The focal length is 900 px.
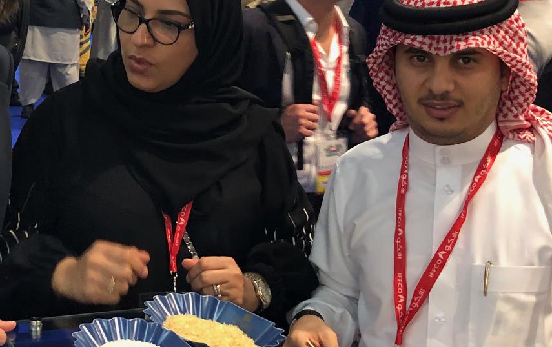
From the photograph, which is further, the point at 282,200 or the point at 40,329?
the point at 282,200

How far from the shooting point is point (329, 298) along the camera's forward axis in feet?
5.69

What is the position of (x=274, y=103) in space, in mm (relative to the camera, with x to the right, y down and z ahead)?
(-5, -246, 3162)

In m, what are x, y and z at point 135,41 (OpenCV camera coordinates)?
(-0.28, -0.27, 1.80)

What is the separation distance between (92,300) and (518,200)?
0.78m

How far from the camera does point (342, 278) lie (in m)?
1.75

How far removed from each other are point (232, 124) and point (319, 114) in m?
1.29

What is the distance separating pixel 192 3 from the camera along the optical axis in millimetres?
1821

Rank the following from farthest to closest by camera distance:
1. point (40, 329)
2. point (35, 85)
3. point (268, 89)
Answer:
point (35, 85), point (268, 89), point (40, 329)

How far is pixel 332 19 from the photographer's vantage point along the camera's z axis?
343cm

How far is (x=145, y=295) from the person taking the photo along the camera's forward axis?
1646mm

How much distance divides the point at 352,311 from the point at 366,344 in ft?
0.28

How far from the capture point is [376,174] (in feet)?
5.55

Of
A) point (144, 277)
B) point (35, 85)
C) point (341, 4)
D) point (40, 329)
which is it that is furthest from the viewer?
point (35, 85)

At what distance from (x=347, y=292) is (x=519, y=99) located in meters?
0.48

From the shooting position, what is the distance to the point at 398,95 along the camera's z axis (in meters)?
1.73

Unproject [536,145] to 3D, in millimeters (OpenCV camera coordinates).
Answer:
(468, -51, 1634)

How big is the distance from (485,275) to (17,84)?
8.80 metres

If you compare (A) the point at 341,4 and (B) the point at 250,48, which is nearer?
(B) the point at 250,48

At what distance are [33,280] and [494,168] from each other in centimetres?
89

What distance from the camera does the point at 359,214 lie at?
5.58 ft

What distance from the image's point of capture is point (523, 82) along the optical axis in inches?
62.3

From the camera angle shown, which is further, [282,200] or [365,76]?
[365,76]
